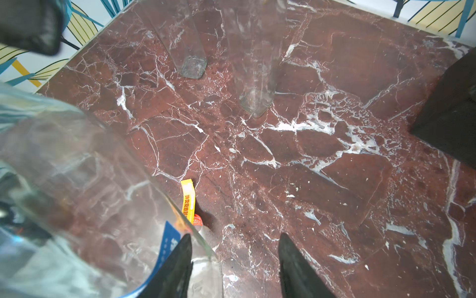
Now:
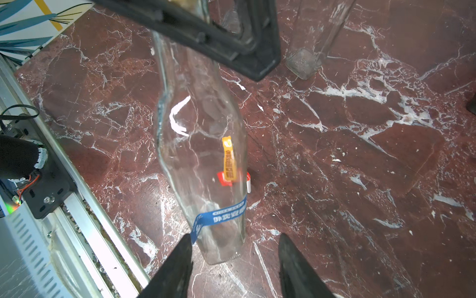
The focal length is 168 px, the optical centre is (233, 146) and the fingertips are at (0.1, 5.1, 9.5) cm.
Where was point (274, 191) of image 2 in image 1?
[232, 233]
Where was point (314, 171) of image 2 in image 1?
[269, 209]
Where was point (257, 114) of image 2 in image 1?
[214, 155]
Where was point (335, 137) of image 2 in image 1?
[288, 172]
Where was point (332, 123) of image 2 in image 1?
[285, 158]
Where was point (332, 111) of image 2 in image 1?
[284, 146]
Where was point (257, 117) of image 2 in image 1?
[214, 158]
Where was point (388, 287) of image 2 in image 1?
out of view
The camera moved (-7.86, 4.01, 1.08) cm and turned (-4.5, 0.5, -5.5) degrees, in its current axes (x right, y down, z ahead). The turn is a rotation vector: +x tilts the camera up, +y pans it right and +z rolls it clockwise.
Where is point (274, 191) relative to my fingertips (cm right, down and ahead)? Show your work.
In image 1: (232, 233)
Lens distortion: small
With the camera's turn undone = (232, 233) rotated by (4.5, -0.5, 5.5) degrees = (223, 216)
Shift in x = 223 - 274 = -51 px
Pixels from centre = 223 - 233 = -10 px
Depth = (focal length × move right - pixels from centre × move ahead) / shift = (168 × (-7.86) - (-10) × 1.08) / (-51) = (-1320.48 - (-10.8)) / (-51) = -1309.68 / (-51) = 25.7 cm
Right of the camera ≈ 6.2 cm
Down from the camera ≈ 6.4 cm
Offset = (right, down, depth) - fingertips = (6.2, 6.4, 25.7) - (0.1, 5.1, 9.5) = (6.1, 1.3, 16.2) cm
Between the fingers? no
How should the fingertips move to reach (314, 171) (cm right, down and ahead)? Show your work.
In image 1: (269, 209)
Lens distortion: small
With the camera's turn undone = (269, 209) rotated by (4.5, -0.5, 5.5) degrees = (261, 197)
Shift in x = 261 - 314 = -53 px
Pixels from centre = 261 - 233 = 28 px
Depth = (focal length × move right - pixels from centre × move ahead) / shift = (168 × (-7.86) - 28 × 1.08) / (-53) = (-1320.48 - 30.24) / (-53) = -1350.72 / (-53) = 25.5 cm
Right of the camera ≈ 12.3 cm
Down from the camera ≈ 3.5 cm
Offset = (right, down, depth) - fingertips = (12.3, 3.5, 25.5) - (0.1, 5.1, 9.5) = (12.2, -1.6, 16.0) cm
Between the fingers? no
